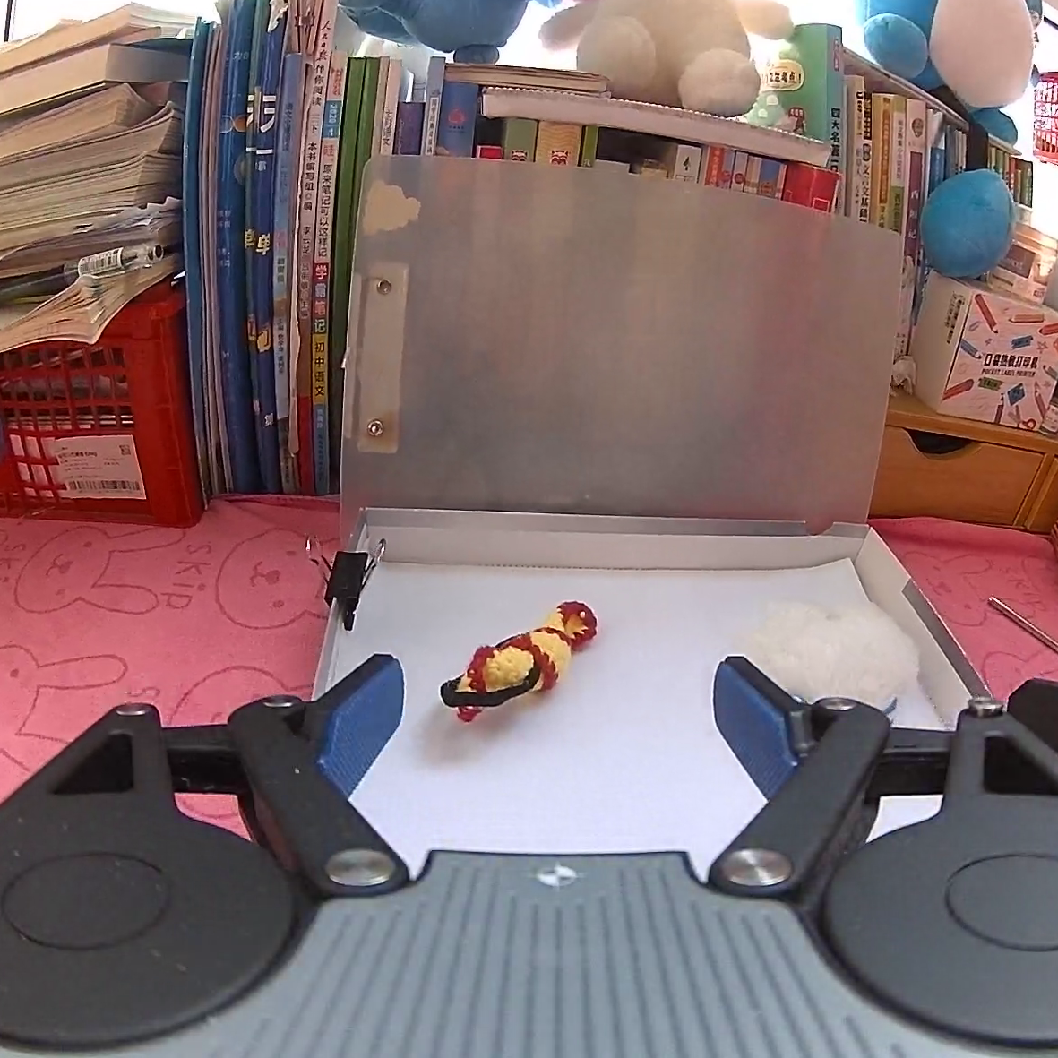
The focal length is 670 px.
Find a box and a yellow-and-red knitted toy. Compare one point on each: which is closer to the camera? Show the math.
Box: at (986, 351), depth ≈ 39.8 cm
Yellow-and-red knitted toy: at (528, 662), depth ≈ 26.9 cm
Depths: 26.9 < 39.8
Closer to the camera: yellow-and-red knitted toy
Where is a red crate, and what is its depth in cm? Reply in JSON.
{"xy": [50, 427], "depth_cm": 31.1}
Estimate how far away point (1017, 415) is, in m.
0.427
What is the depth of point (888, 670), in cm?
27.1
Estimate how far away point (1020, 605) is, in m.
0.392
